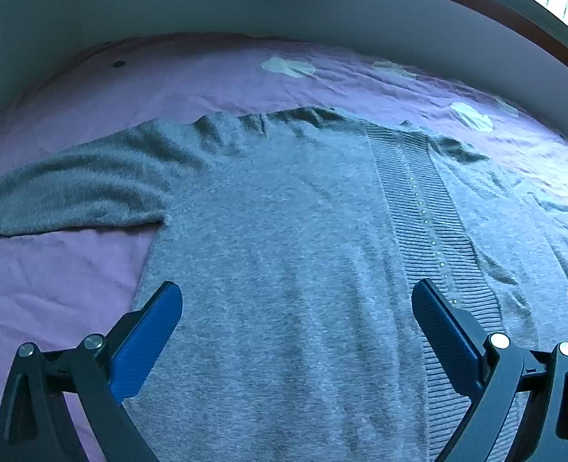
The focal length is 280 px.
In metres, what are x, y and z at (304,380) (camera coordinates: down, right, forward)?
(0.089, 0.011, 0.150)

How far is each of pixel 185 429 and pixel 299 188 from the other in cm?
22.7

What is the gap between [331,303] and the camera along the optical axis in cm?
19.1

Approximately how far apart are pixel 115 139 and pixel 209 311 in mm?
271

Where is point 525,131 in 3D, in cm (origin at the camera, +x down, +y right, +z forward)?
(-23.5, 60.7, 47.3)

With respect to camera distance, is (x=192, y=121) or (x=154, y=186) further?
(x=192, y=121)

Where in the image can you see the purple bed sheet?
(25,287)

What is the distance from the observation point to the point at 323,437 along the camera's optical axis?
12.7 centimetres

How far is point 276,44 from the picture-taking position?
54.6cm

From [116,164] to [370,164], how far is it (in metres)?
0.30

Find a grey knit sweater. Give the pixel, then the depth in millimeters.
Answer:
(288, 228), 236 millimeters

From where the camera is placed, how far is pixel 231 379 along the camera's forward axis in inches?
5.81

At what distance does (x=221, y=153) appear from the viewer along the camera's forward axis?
0.30 m

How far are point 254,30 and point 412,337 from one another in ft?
2.48

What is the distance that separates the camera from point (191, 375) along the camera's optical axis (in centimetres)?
14.7

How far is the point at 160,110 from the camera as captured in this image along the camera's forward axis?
1.152 feet

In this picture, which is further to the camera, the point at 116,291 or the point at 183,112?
the point at 183,112

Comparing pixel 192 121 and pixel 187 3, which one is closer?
pixel 192 121

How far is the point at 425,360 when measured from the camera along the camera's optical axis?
161mm
